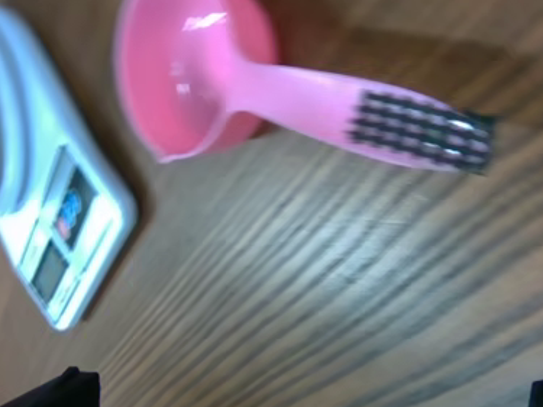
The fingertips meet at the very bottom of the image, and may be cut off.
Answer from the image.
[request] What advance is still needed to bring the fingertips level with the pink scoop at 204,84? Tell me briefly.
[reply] That'd be 0.136 m.
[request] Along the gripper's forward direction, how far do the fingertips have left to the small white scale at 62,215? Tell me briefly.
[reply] 0.198 m.
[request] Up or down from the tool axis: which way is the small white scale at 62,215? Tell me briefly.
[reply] Move the gripper down.
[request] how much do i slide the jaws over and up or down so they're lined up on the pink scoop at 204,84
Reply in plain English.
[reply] 0.047 m to the left and 0.044 m up, then it's aligned.
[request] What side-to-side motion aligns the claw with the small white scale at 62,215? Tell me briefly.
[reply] Roughly 0.159 m to the left.
